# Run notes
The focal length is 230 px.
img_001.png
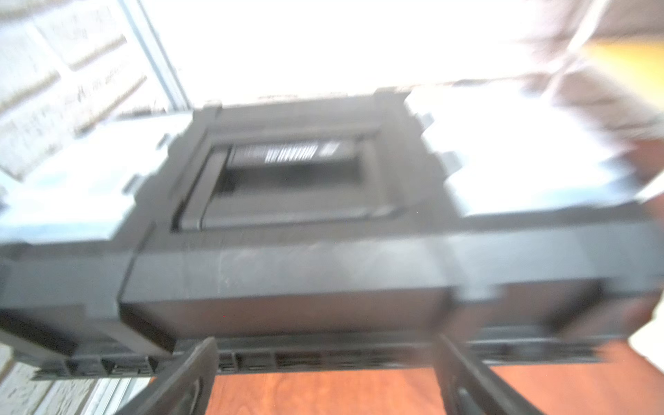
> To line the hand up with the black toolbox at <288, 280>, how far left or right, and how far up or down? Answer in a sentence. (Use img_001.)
Centering the claw on the black toolbox at <288, 280> means moving it 20 millimetres to the left and 8 millimetres up.
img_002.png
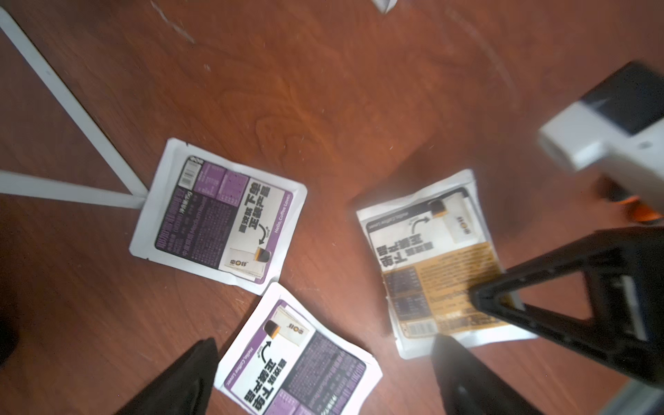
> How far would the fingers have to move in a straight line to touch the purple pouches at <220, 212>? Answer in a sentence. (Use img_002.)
From the fingertips, the distance to the purple pouches at <220, 212> comes to 149 millimetres.
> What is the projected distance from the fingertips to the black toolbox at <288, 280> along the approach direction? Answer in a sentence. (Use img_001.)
The gripper's remaining advance to be level with the black toolbox at <288, 280> is 26 millimetres.
